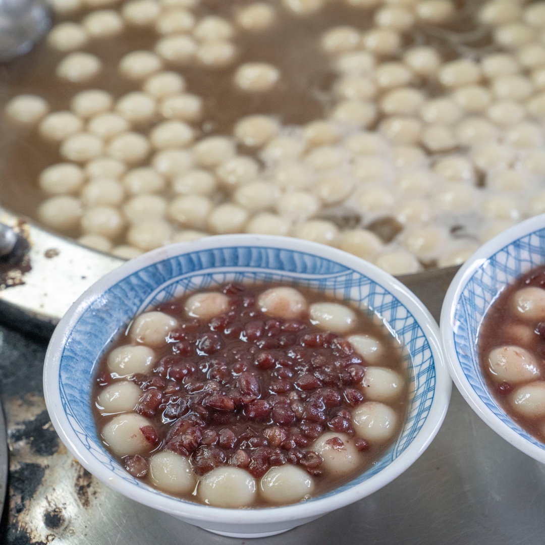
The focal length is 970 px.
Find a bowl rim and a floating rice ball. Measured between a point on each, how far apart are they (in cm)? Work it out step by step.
Bowl rim: pixel (262, 512), depth: about 32.6 cm
Floating rice ball: pixel (227, 488), depth: about 34.7 cm
Offset in the image plane: about 1.3 cm
Depth offset = 34.7 - 32.6 = 2.1 cm
Total distance = sqrt(offset in the image plane^2 + depth offset^2) = sqrt(1.3^2 + 2.1^2) = 2.5 cm
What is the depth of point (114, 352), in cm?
39.3
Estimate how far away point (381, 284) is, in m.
0.400
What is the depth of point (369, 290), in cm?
40.5
